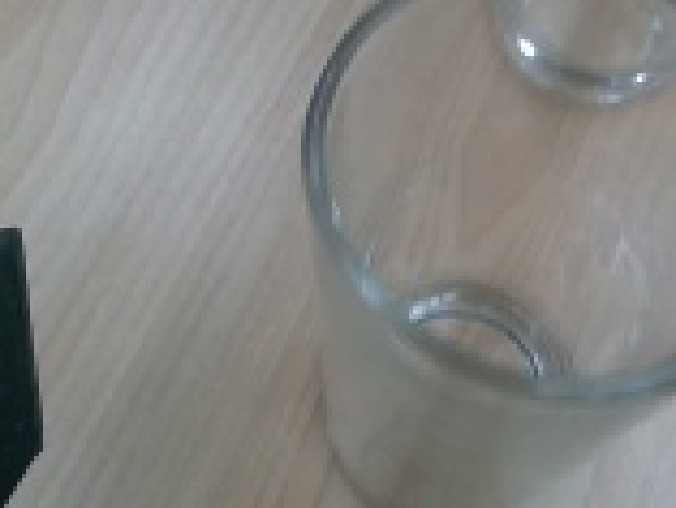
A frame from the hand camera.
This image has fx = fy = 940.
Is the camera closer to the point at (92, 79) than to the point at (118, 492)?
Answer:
no
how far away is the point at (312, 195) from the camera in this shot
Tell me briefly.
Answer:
It's roughly 11.3 cm from the lens.
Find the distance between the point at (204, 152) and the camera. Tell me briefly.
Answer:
24.0 cm, roughly.
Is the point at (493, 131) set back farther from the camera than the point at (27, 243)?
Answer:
no
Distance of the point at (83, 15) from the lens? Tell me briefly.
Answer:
25.7 cm.
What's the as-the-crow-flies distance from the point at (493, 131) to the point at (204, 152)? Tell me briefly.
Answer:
~9.9 cm
